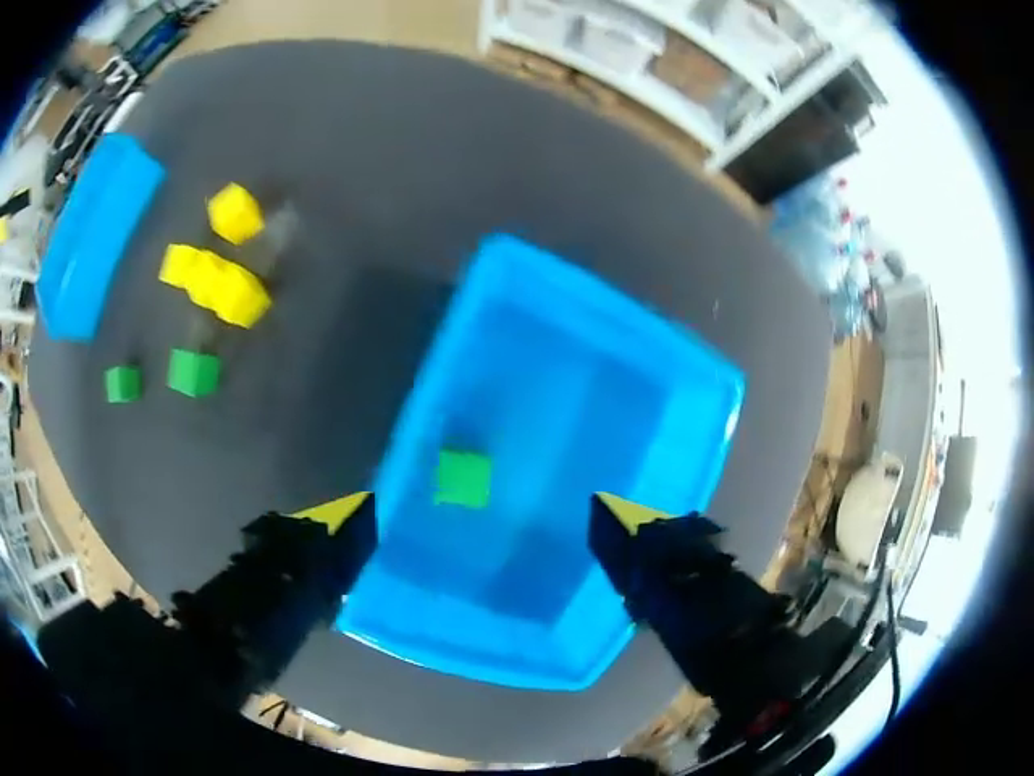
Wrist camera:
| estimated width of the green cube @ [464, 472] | 3 centimeters. |
